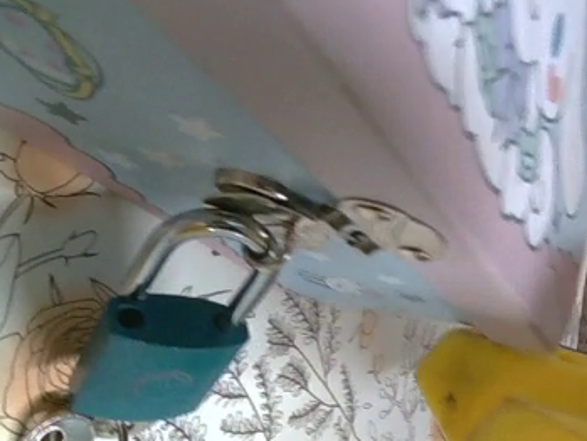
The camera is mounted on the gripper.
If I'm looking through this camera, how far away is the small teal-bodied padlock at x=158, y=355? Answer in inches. about 4.3 in
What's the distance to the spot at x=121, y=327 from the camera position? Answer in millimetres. about 111 mm
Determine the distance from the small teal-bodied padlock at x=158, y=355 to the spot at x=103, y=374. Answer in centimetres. about 1.1 cm
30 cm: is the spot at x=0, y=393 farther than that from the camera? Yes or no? no
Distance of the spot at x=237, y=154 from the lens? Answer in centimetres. about 9.1 cm
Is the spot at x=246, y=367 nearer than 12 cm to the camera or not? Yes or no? no
